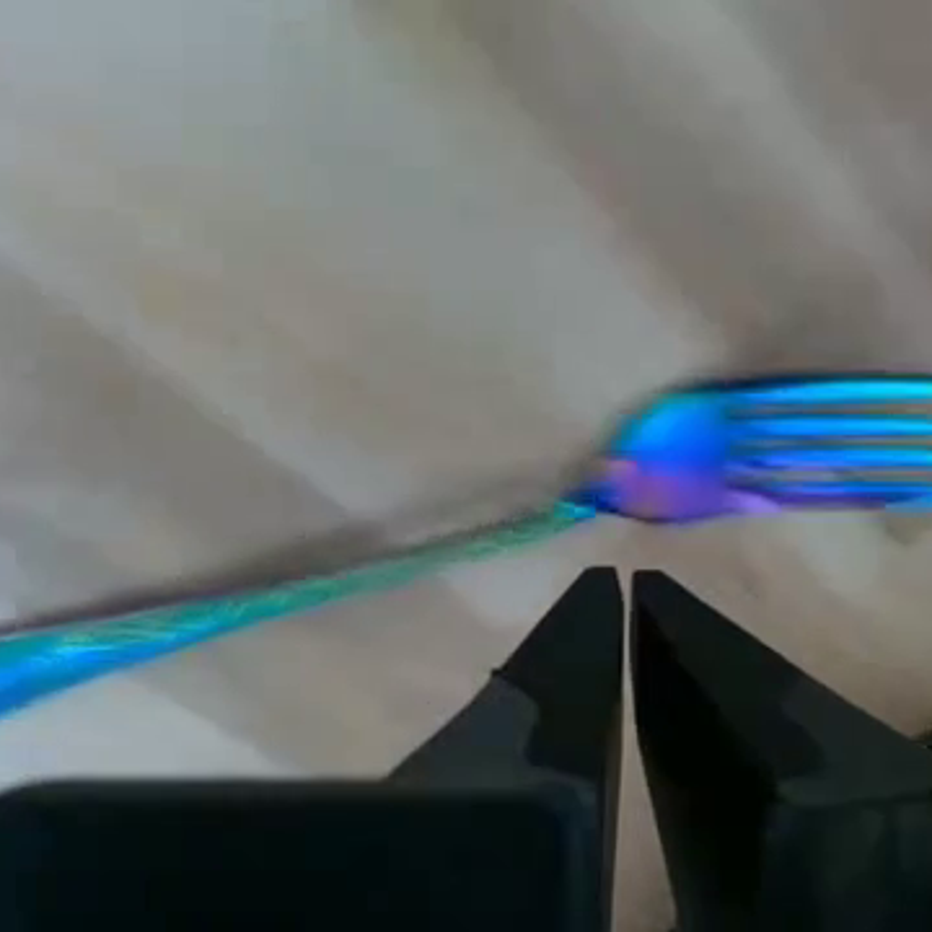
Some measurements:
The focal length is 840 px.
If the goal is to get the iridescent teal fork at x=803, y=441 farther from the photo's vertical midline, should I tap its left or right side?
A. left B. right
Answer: A
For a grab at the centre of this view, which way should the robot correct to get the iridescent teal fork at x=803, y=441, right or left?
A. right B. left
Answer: A
